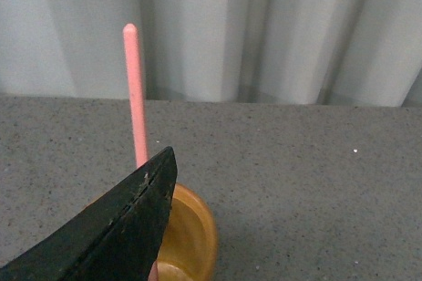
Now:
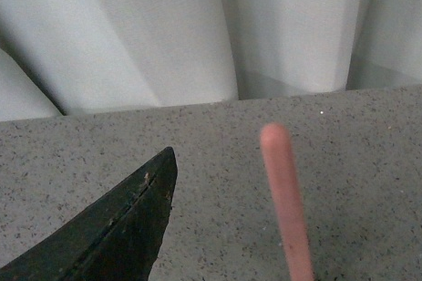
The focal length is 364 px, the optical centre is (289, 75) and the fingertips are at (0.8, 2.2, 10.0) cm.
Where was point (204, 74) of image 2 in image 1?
[118, 70]
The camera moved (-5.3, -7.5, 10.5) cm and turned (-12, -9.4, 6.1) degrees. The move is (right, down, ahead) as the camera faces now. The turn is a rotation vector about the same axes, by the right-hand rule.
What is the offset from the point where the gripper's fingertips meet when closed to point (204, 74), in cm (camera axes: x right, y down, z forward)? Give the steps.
Same point in image 1: (118, 70)
Lens distortion: small
With the camera's turn undone = (118, 70) rotated by (12, 9.4, -6.1) degrees = (180, 10)
Parallax in y = 10 − 74 = -64 px
Pixels from centre = 10 − 75 = -65 px
Depth = (focal length × move down − pixels from centre × move ahead) / parallax = (364 × (-7.5) − (-65) × 10.5) / (-64) = (-2730 − (-682.5)) / (-64) = -2047.5 / (-64) = 32.0 cm
Right of the camera = (x − centre x) × depth / focal length = (204 − 289) × 32.0 / 364 = -7.5 cm
Down from the camera = (y − centre y) × depth / focal length = (74 − 75) × 32.0 / 364 = -0.1 cm
From the fingertips = (right, down, depth) − fingertips = (-7.5, -0.1, 32.0) − (0.8, 2.2, 10.0) = (-8.3, -2.3, 22.0) cm
Between the fingers? no
